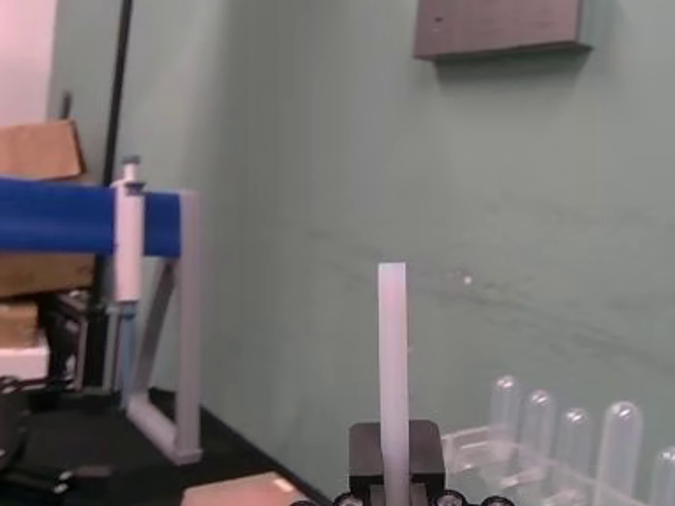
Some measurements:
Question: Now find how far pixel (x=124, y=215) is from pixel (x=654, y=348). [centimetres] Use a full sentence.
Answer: The 3D distance between pixel (x=654, y=348) and pixel (x=124, y=215) comes to 54.7 cm.

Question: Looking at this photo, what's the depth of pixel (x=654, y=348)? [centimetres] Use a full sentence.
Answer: From the viewpoint of this photo, pixel (x=654, y=348) is 70.5 cm away.

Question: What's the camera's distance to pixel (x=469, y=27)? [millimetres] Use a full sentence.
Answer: From the viewpoint of this photo, pixel (x=469, y=27) is 864 mm away.

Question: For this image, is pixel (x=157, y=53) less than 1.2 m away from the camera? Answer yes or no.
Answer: No.

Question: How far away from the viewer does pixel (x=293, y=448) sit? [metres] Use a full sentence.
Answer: The depth of pixel (x=293, y=448) is 1.225 m.

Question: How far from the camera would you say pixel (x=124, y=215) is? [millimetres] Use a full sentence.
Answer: Pixel (x=124, y=215) has a depth from the camera of 683 mm.

